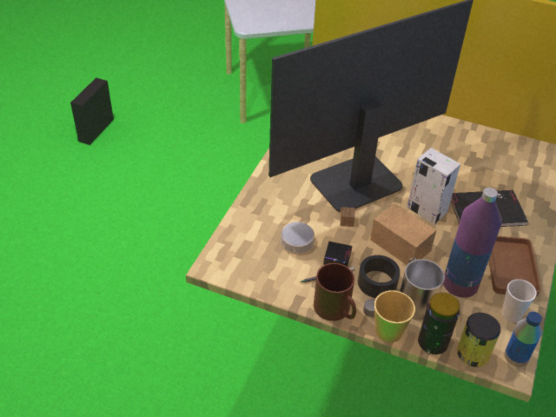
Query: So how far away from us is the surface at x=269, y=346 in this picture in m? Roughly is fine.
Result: 2.4
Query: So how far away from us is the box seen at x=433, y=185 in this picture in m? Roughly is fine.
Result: 1.9
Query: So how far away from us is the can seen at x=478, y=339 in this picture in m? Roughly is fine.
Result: 1.6
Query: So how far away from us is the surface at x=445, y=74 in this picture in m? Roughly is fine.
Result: 1.9
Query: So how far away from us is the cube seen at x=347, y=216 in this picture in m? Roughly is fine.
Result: 1.9
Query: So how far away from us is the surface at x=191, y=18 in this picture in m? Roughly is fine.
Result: 3.9
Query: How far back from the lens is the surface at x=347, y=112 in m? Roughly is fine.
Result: 1.8
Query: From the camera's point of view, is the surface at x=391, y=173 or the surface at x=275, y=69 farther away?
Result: surface at x=391, y=173
